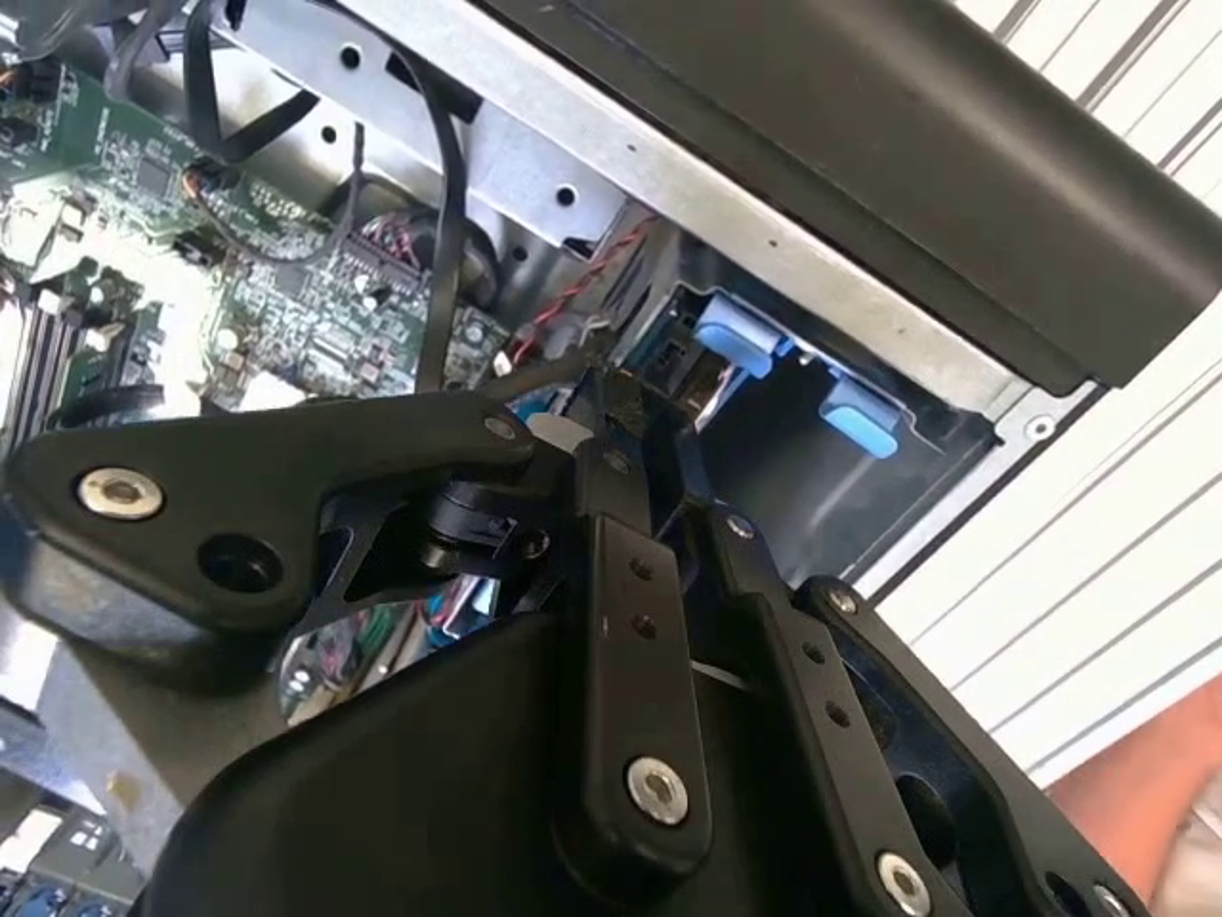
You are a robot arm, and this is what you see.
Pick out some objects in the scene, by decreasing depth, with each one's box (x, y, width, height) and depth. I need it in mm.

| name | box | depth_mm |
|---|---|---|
| green circuit board | [0, 65, 508, 344] | 280 |
| black flat cable | [311, 0, 157, 392] | 202 |
| black flat cable | [183, 0, 136, 164] | 189 |
| blue plastic clip | [819, 376, 82, 82] | 147 |
| blue plastic clip | [695, 294, 90, 84] | 143 |

